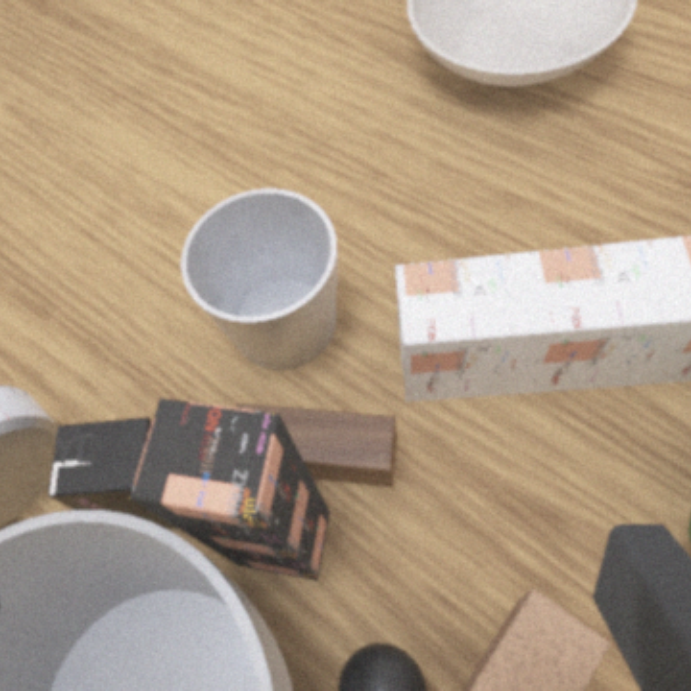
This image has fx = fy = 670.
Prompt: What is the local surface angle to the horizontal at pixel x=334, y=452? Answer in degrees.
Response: 0

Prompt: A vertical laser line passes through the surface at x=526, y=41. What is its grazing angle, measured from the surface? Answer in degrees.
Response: 90

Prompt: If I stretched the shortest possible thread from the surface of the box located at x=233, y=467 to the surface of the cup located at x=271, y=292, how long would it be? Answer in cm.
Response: 7

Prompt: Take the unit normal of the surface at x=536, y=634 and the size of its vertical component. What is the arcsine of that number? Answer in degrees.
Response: 90

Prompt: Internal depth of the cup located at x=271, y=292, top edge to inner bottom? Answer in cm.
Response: 8

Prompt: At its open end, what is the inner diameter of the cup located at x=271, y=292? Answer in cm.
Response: 8

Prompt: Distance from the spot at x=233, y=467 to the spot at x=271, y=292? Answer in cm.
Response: 22

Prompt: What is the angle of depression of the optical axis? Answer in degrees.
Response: 63

